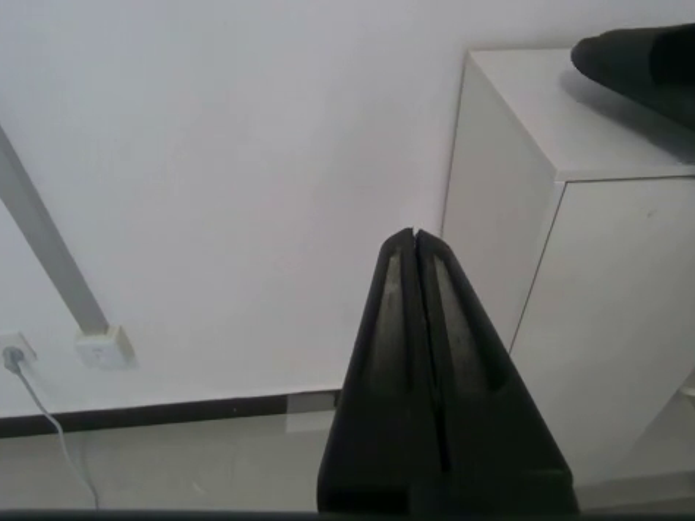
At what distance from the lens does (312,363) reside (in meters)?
0.894

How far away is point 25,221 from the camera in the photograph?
0.621 meters

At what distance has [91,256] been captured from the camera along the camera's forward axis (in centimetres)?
68.9

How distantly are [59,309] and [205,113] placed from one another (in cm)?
41.3

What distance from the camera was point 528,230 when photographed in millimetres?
386

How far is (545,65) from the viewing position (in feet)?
1.597

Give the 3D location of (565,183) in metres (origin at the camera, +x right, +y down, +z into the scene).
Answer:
(0.156, -0.055, 0.336)

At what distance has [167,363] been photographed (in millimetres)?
857

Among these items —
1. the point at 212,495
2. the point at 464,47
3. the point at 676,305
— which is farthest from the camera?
the point at 212,495

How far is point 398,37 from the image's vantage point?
1.713ft

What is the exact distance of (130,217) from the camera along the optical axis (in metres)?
0.648

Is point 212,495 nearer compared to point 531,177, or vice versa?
point 531,177

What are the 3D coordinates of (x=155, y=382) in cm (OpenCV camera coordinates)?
(-34.7, 22.3, 89.4)

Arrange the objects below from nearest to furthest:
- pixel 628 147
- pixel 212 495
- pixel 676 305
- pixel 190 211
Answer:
1. pixel 628 147
2. pixel 676 305
3. pixel 190 211
4. pixel 212 495

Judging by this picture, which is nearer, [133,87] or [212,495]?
[133,87]

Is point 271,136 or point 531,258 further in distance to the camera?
point 271,136

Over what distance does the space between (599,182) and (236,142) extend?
1.354ft

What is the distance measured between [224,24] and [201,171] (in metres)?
0.181

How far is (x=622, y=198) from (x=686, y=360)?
29.3 centimetres

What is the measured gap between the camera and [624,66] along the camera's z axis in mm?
363

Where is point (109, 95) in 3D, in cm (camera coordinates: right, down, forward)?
(-25.9, -17.9, 54.2)

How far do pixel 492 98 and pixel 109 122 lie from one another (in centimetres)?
42.2

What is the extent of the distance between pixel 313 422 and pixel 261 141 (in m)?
0.608
